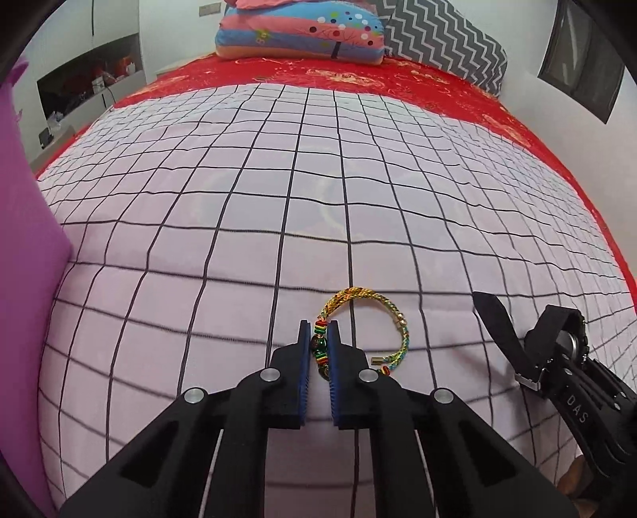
What's the as-the-crow-flies distance from the spot at pixel <320, 191> to the spot at pixel <259, 249> in meters?
Answer:
0.078 m
If you measured from the camera, would the spot at pixel <119, 292> or the spot at pixel <169, 390> be closer?
Answer:
the spot at pixel <169, 390>
Determine whether the spot at pixel <320, 191> is positioned at a distance of less than 0.43 m from the camera. (yes/no)
Answer:
yes
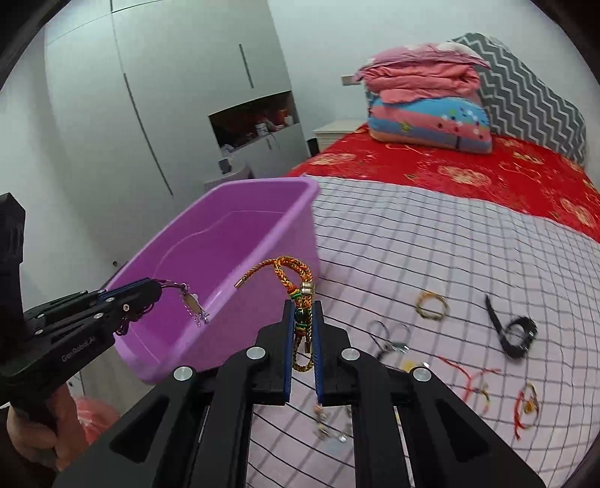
What's the as-the-crow-flies distance from the spot at pixel <436, 263> to the spot at pixel <265, 137> in meters?
Answer:
1.953 m
If you measured from the camera, would the spot at pixel <435, 260> or the spot at pixel <320, 113> be closer?
Answer:
the spot at pixel <435, 260>
Determine whether the spot at pixel <403, 217> is positioned at a distance of less than 1 m from the camera. (yes/no)
Answer:
yes
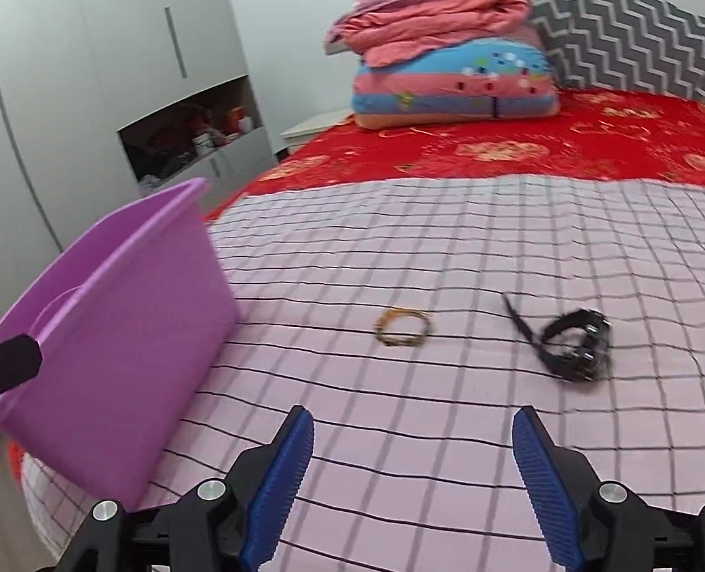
What's the as-the-crow-flies distance from the spot at pixel <569, 293> to the spot at pixel <276, 491> in meters?
Answer:
0.399 m
If you measured from the camera, would the spot at pixel <436, 318> or the spot at pixel <307, 517> be closer?
Answer:
the spot at pixel <307, 517>
Determine whether the spot at pixel <569, 293> is positioned at a distance of less than 0.2 m from the camera. (yes/no)
Answer:
no
